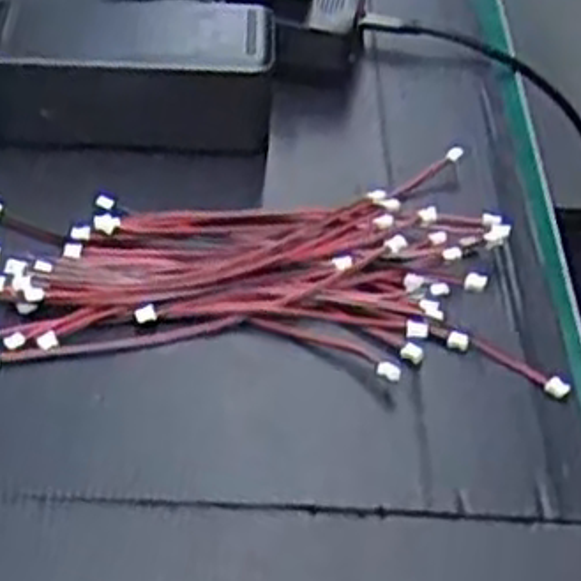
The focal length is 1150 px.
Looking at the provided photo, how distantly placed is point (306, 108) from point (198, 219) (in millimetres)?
92

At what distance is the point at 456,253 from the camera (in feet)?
1.549

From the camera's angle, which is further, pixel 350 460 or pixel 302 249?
pixel 302 249

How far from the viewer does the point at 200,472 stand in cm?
39.5

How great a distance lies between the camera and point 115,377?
42.4cm

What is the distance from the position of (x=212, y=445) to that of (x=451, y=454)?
3.26 inches

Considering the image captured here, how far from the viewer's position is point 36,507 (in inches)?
15.07

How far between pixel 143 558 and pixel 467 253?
0.185 meters

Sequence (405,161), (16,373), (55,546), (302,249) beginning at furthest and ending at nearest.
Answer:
(405,161) → (302,249) → (16,373) → (55,546)

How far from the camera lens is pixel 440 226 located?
48.1 centimetres

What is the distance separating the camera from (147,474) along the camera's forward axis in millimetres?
392

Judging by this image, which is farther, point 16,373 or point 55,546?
point 16,373

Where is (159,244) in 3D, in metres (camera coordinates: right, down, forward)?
(-0.053, -0.019, 0.465)

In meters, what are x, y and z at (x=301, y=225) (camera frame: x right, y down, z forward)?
(0.004, -0.027, 0.481)

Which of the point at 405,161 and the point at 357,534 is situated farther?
the point at 405,161

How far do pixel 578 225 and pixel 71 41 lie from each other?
0.921 metres

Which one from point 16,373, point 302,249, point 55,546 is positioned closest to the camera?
point 55,546

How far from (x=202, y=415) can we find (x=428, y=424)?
8.0 cm

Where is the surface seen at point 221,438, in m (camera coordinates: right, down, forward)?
(-0.024, 0.052, 0.407)

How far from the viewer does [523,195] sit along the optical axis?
51.5 cm

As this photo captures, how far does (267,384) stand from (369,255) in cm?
7.4

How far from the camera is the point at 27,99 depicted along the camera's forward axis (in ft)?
1.611

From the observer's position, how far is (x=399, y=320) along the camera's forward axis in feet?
1.465
